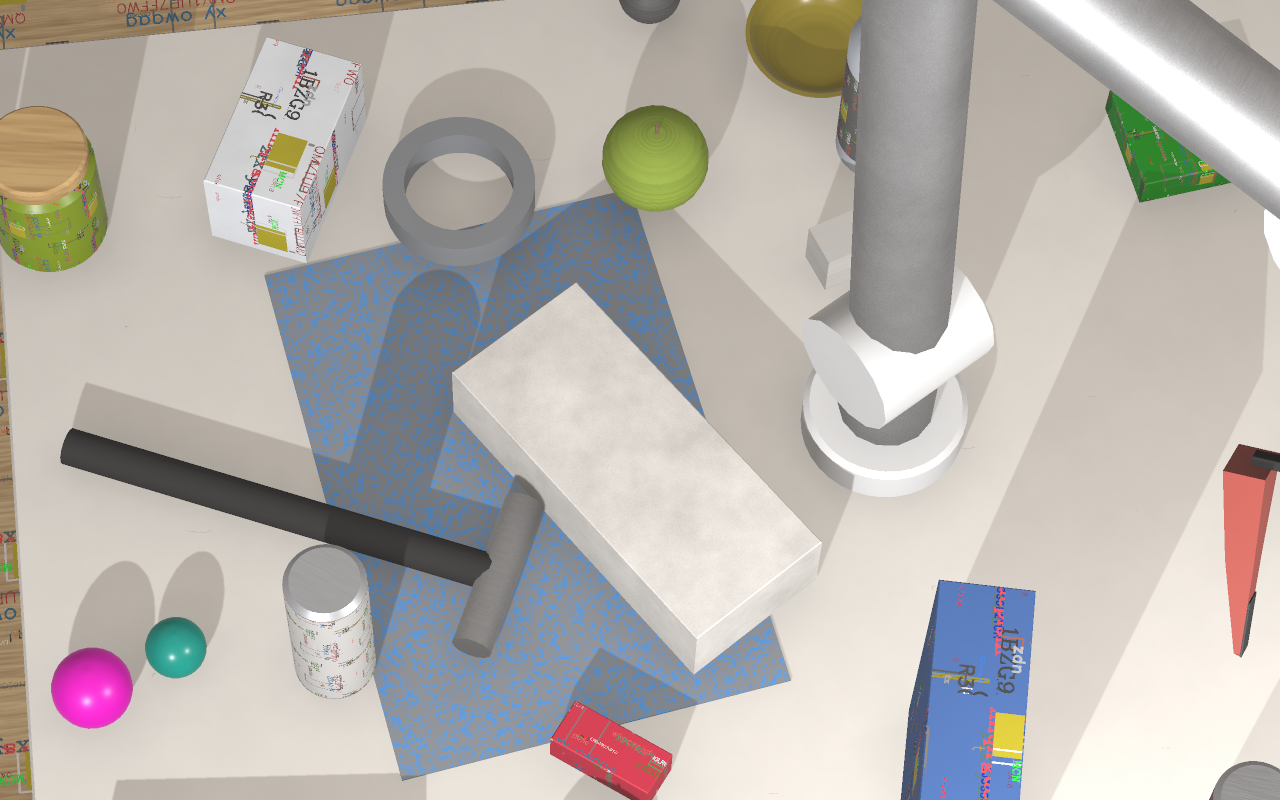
[request] which is deeper the box near <635, 477> or the spot at <304, 10>
[reply] the spot at <304, 10>
[request] Would you say the bowl near <802, 43> lies more than 110 centimeters from where the camera is? (Y/N)
[reply] Y
[request] Looking at this photo, is the spot at <1147, 11> farther from the camera than the spot at <171, 471>? (Y/N)
[reply] N
[request] Work out how far the box near <635, 477> is from the bowl near <802, 43>. No need to be exact.
[reply] 40 centimeters
[request] How far does the spot at <1002, 21> lie from the point of view of this shot? No need to be exact.
[reply] 267 centimeters
